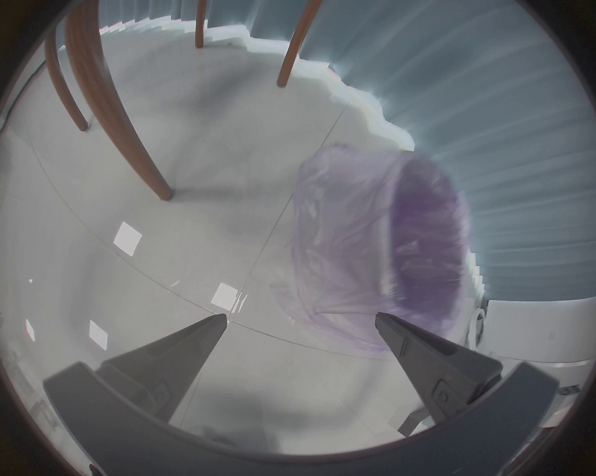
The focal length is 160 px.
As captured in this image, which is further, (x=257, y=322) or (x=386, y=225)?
(x=257, y=322)

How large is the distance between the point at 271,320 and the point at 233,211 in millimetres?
229

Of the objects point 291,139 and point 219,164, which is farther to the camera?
point 291,139

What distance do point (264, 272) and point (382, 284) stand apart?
0.24 m

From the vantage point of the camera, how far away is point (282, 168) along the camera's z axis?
1.079 feet

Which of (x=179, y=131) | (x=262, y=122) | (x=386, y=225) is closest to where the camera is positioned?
(x=386, y=225)

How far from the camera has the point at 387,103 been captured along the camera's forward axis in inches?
15.73

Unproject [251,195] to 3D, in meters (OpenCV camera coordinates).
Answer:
(-0.091, -0.085, 0.303)

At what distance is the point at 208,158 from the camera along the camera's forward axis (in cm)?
27.5

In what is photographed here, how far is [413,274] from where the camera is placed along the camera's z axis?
0.711 ft

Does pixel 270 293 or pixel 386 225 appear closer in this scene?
pixel 386 225

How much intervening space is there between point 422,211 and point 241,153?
342mm

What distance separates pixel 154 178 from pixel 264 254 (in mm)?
227

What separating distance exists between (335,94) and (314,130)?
215 millimetres

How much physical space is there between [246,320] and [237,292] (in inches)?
2.35

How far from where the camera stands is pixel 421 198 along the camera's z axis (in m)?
0.17

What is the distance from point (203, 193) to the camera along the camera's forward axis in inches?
10.63

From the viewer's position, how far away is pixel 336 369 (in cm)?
35.8

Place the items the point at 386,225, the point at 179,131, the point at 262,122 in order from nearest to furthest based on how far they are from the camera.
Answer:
the point at 386,225 < the point at 179,131 < the point at 262,122

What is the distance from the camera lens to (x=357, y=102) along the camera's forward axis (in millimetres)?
452

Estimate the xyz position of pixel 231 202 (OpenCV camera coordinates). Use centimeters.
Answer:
(-12.6, -6.8, 28.8)

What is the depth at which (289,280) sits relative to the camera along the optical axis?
32.3 cm

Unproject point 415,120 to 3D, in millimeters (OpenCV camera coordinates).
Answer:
(435, -438, 427)
